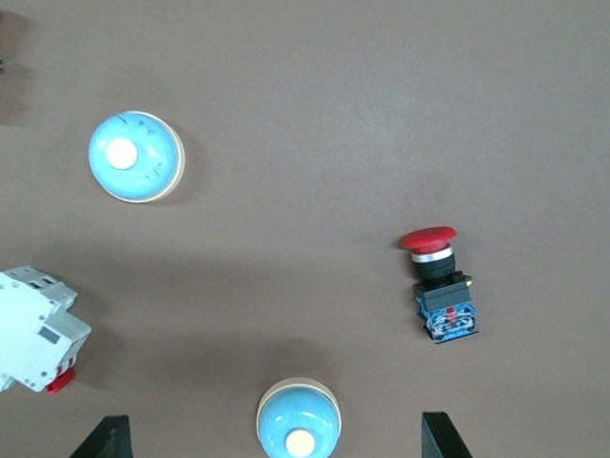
Operator: Report the depth value at the blue bell at (298, 422). No need to be exact. Answer in a sentence.
Robot: Measured from the camera, the blue bell at (298, 422) is 13 inches away.
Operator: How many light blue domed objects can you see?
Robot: There are two light blue domed objects.
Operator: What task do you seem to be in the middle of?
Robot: I seem to be about to pick up or sort small items on a flat surface, with my gripper open and empty.
Operator: What depth would a depth sensor at the camera report for pixel (192, 200)? No need to be exact. Tell me briefly.
Robot: The z-distance from the camera to pixel (192, 200) is 14 inches.
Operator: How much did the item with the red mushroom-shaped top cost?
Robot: Can't tell from the photo.
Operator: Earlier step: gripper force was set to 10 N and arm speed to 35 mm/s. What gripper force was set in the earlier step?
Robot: 10 N
Operator: How much distance separates the camera from pixel (36, 221)? No need to be exact. Tell me briefly.
Robot: Looking through the camera, pixel (36, 221) is about 14 inches away.
